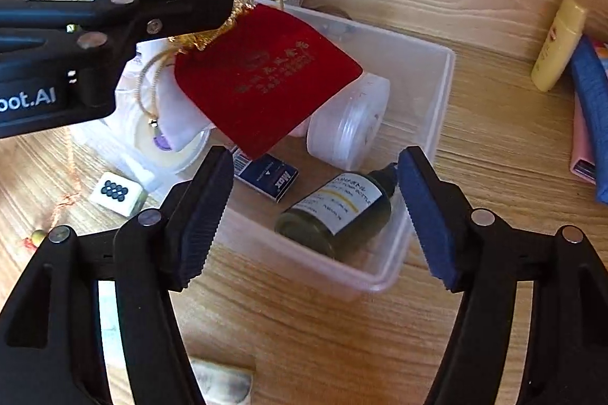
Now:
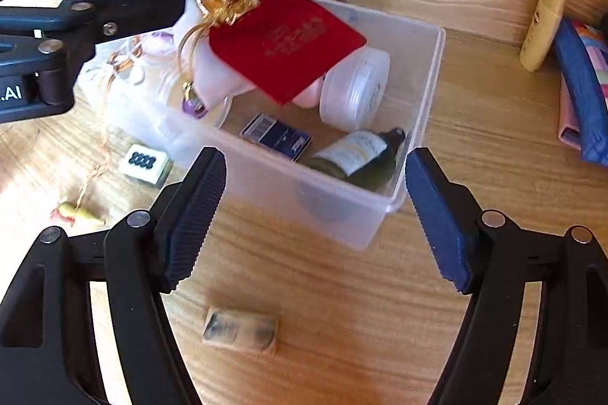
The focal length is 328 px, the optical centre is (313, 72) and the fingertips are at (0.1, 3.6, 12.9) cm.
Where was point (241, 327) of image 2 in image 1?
[215, 379]
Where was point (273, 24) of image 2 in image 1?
[251, 51]
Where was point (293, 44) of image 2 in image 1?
[273, 77]
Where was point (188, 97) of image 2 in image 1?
[154, 132]
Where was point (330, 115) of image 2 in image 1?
[318, 150]
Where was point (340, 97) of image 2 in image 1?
[330, 131]
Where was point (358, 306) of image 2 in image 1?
[341, 362]
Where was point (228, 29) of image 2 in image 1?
[198, 56]
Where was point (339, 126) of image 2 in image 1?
[329, 162]
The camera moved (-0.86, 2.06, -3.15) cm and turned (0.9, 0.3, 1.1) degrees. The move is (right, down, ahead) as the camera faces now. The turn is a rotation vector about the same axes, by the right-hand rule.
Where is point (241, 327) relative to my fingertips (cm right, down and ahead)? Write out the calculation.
Match in image 1: (215, 379)
Lens distortion: too large to triangulate
Depth by eye: about 13.1 cm
Right of the camera: about -3.8 cm
Down from the camera: about 13.5 cm
Offset = (right, down, depth) - fingertips = (-3.8, 13.5, 13.1) - (0.1, 3.6, 12.9) = (-3.9, 9.9, 0.2) cm
Is that point where the fingertips would close? no
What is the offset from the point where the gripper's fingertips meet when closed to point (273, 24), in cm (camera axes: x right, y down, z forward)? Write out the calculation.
Match in image 1: (251, 51)
Lens distortion: small
Without the rotation = (251, 51) rotated by (-0.9, -0.3, -1.1) degrees = (249, 57)
Disparity in y = 57 - 24 = 33 px
Pixels from centre = 57 - 72 = -15 px
Depth = (focal length * move down - pixels from centre * move ahead) / disparity = (328 * 2.06 - (-15) * (-3.15)) / 33 = (675.68 - 47.25) / 33 = 628.43 / 33 = 19.0 cm
Right of the camera = (x - centre x) * depth / focal length = (273 - 313) * 19.0 / 328 = -2.3 cm
Down from the camera = (y - centre y) * depth / focal length = (24 - 72) * 19.0 / 328 = -2.8 cm
Offset = (right, down, depth) - fingertips = (-2.3, -2.8, 19.0) - (0.1, 3.6, 12.9) = (-2.4, -6.4, 6.1) cm
Is that point where the fingertips would close? no
